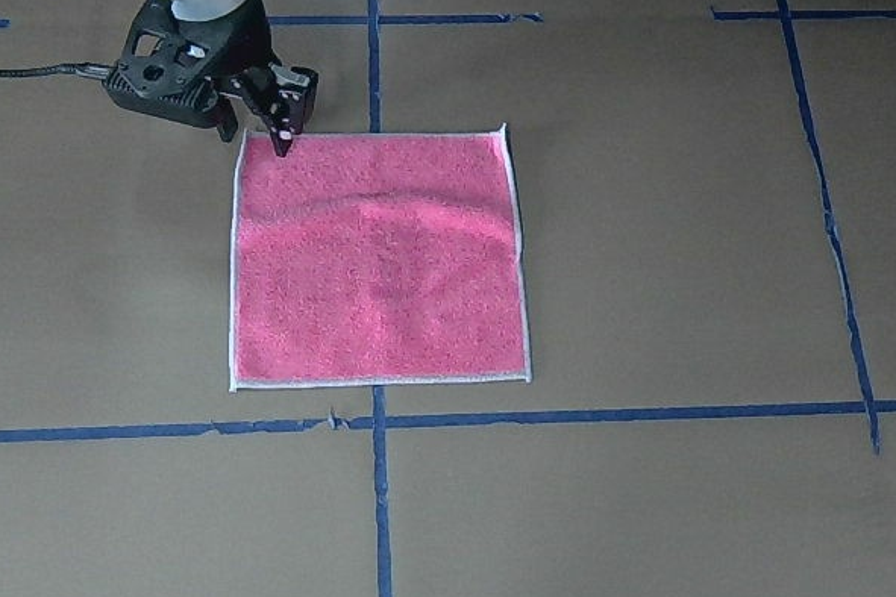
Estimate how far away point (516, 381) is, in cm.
85.1
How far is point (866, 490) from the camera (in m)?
0.830
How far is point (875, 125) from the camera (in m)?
0.974
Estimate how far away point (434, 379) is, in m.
0.847
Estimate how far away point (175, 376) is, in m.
0.842
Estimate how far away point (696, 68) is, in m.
0.988
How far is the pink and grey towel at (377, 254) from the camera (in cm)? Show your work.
Endpoints: (232, 260), (522, 249)
Actual size ≈ 24.5 cm
Size in pixels = sqrt((522 - 232)^2 + (260 - 249)^2) = 290 px
Focal length ≈ 1050 px
Depth = focal length * actual size / size in pixels = 1050 * 24.5 / 290 = 88.7 cm
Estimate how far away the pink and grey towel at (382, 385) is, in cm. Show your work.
Endpoints: (232, 391), (532, 379)
Actual size ≈ 24.2 cm
Size in pixels = sqrt((532 - 232)^2 + (391 - 379)^2) = 300 px
Depth = focal length * actual size / size in pixels = 1050 * 24.2 / 300 = 84.7 cm
